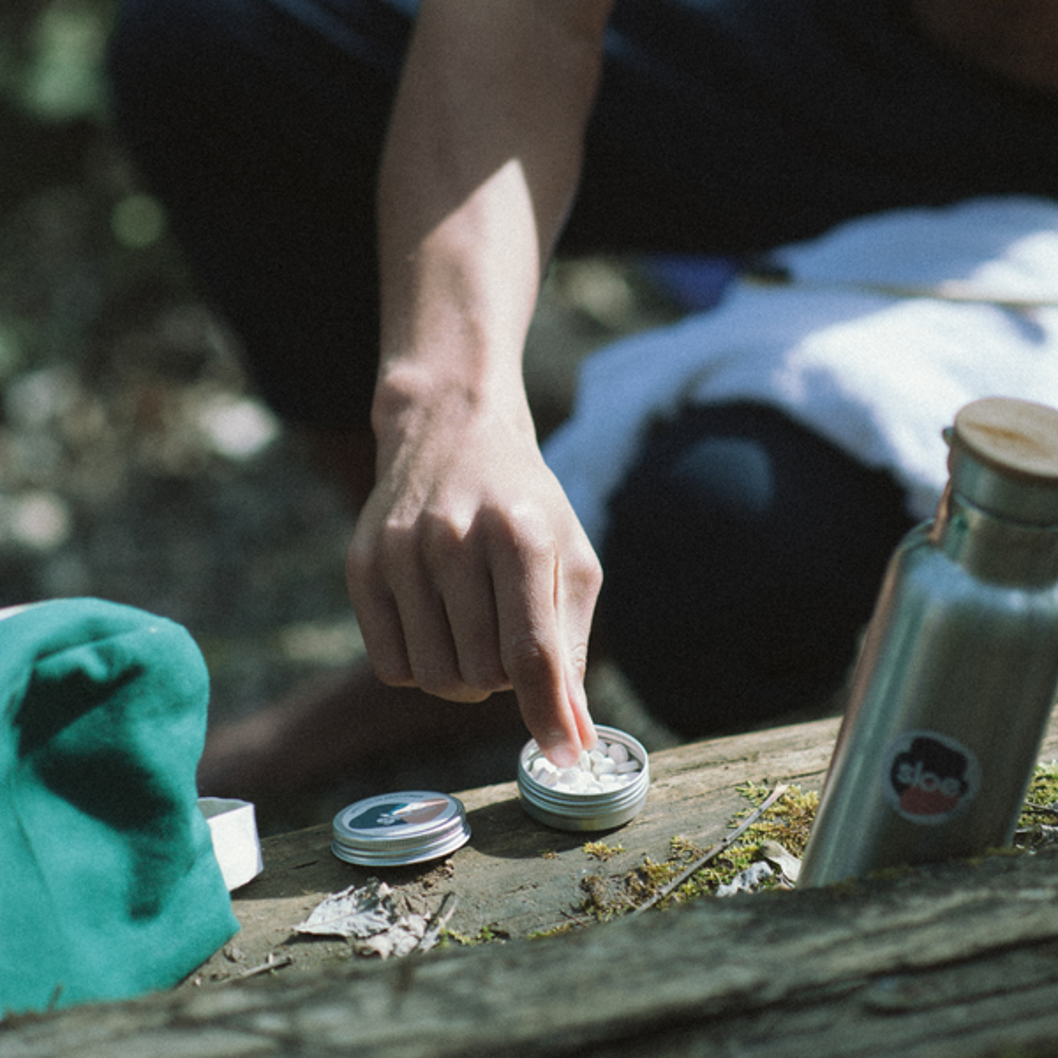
The distance between the camera and the open metal tin at (584, 803) comes out to fifty-seven centimetres.
The 3D distance between the open metal tin at (584, 803) and pixel (893, 861) comes to thirteen centimetres.
distance from the tin lid at (401, 829) to pixel (824, 69) is roughly fifty-one centimetres
Pixel (274, 857) appears at a camera distance of fifty-eight centimetres.
